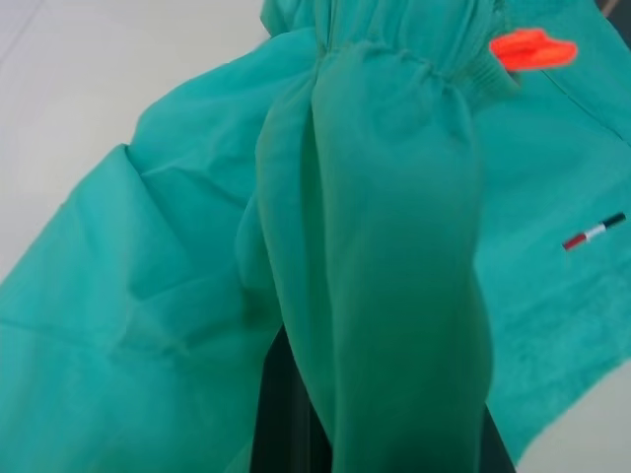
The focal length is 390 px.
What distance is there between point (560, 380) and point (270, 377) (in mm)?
135

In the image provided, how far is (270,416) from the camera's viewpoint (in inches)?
2.40

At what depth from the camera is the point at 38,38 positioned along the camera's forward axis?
9.97 inches

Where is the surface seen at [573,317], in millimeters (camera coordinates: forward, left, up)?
(151, -101, -31)

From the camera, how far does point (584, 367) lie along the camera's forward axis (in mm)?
149

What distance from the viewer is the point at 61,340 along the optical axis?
13.2 centimetres

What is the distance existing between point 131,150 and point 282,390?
0.115 m

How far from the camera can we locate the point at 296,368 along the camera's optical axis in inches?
2.60

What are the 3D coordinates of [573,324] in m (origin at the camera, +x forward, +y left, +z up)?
(0.151, -0.101, -0.034)

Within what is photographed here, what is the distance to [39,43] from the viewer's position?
250 millimetres

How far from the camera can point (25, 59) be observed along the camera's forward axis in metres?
0.243

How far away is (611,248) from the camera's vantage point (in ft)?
0.508

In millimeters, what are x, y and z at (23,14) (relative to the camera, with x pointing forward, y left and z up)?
(267, 203, 156)

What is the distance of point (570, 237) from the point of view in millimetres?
155
